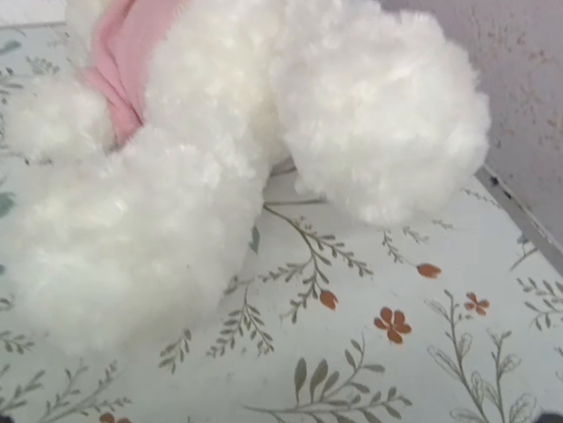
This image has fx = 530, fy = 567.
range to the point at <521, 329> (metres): 0.26
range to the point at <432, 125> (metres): 0.16
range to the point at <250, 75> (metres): 0.25
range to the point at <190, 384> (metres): 0.23
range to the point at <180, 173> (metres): 0.20
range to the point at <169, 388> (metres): 0.22
